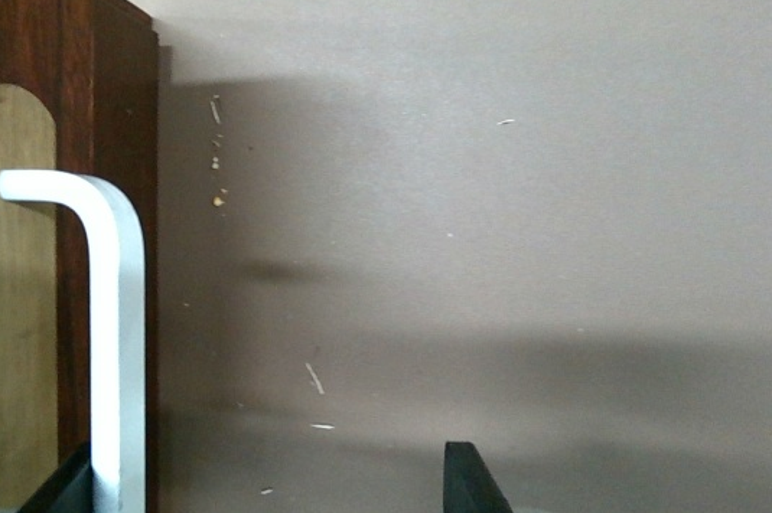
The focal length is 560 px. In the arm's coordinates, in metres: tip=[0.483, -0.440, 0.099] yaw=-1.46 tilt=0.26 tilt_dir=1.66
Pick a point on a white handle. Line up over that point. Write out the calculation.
White handle: pixel (107, 216)
Going straight down, the gripper lands at: (350, 356)
Offset right in the picture ~ -0.029 m
Offset up in the picture ~ 0.072 m
Picture right, in the arm's axes = (cos(yaw), sin(yaw)) = (cos(-1.46), sin(-1.46)) = (0.111, -0.994)
Picture up, in the arm's axes = (-sin(yaw), cos(yaw)) = (0.994, 0.111)
Move = offset right * picture right + offset up * picture up = -0.029 * (0.111, -0.994) + 0.072 * (0.994, 0.111) = (0.068, 0.037) m
New position = tip + move = (0.483, -0.440) + (0.068, 0.037) = (0.551, -0.403) m
Distance to move = sqrt(0.068**2 + 0.037**2) = 0.077 m
Already lined up (within 0.02 m)? 0.077 >= 0.02, so no
